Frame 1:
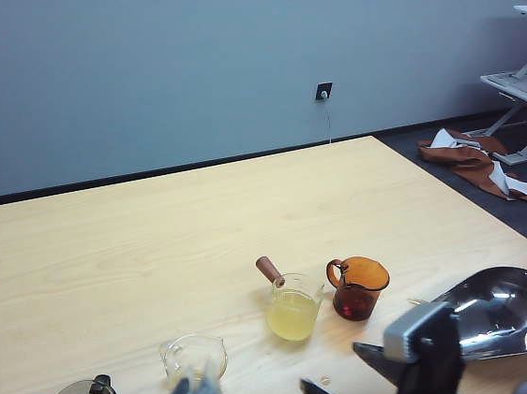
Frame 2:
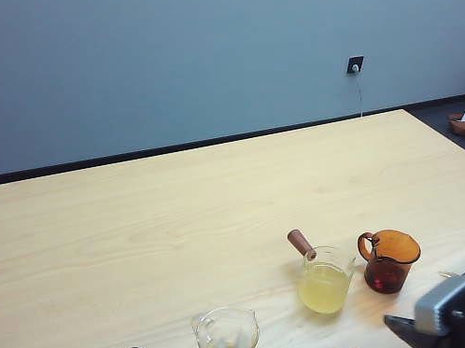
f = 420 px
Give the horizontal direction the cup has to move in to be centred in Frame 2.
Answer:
Left.
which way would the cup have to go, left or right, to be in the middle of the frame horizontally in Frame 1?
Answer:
Left.
